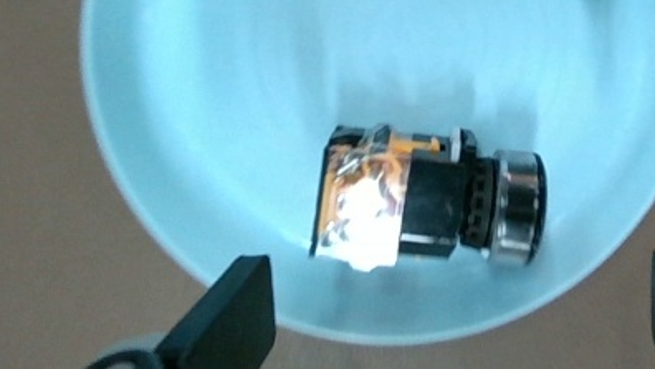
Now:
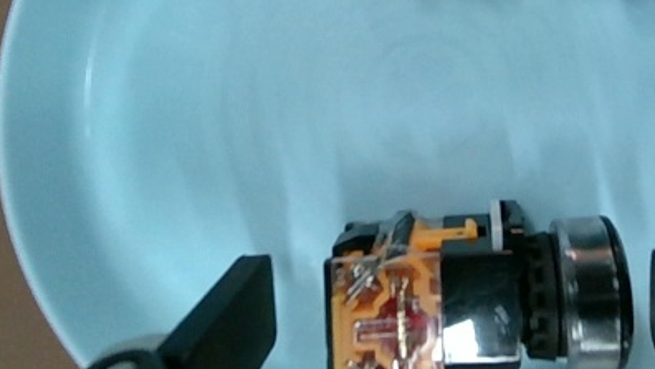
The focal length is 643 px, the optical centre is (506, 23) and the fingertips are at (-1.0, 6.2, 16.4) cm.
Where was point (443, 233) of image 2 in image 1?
[414, 143]
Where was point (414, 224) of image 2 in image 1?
[390, 134]
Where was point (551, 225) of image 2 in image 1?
[495, 153]
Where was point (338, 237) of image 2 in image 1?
[332, 133]
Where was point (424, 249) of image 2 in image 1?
[399, 151]
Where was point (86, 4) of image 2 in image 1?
out of view
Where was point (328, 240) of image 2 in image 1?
[324, 134]
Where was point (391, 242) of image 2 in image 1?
[373, 143]
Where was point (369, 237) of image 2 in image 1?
[357, 136]
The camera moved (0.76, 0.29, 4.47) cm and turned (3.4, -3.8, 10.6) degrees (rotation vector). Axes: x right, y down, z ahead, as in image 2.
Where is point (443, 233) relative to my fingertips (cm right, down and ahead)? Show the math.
In image 1: (414, 143)
Lens distortion: small
With the camera's turn undone = (414, 143) rotated by (-3.4, 3.8, -10.6) degrees = (483, 193)
Disparity in x = 483 - 443 = 40 px
Pixels from centre = 483 - 506 = -23 px
Depth = (focal length · move right - pixels from centre · move ahead) / disparity = (643 · 0.76 - (-23) · 4.47) / 40 = (488.68 - (-102.81)) / 40 = 591.49 / 40 = 14.8 cm
Right of the camera = (x - centre x) · depth / focal length = (443 - 506) · 14.8 / 643 = -1.5 cm
Down from the camera = (y - centre y) · depth / focal length = (233 - 23) · 14.8 / 643 = 4.8 cm
From the fingertips = (right, down, depth) - fingertips = (-1.5, 4.8, 14.8) - (-1.0, 6.2, 16.4) = (-0.5, -1.4, -1.6) cm
Would closing now pinch that exact spot? maybe
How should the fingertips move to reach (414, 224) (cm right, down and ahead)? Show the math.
In image 1: (390, 134)
Lens distortion: small
With the camera's turn undone = (390, 134) rotated by (-3.4, 3.8, -10.6) degrees = (458, 188)
Disparity in x = 458 - 414 = 44 px
Pixels from centre = 458 - 506 = -48 px
Depth = (focal length · move right - pixels from centre · move ahead) / disparity = (643 · 0.76 - (-48) · 4.47) / 44 = (488.68 - (-214.56)) / 44 = 703.24 / 44 = 16.0 cm
Right of the camera = (x - centre x) · depth / focal length = (414 - 506) · 16.0 / 643 = -2.3 cm
Down from the camera = (y - centre y) · depth / focal length = (224 - 23) · 16.0 / 643 = 5.0 cm
From the fingertips = (right, down, depth) - fingertips = (-2.3, 5.0, 16.0) - (-1.0, 6.2, 16.4) = (-1.3, -1.2, -0.4) cm
Would closing now pinch that exact spot? maybe
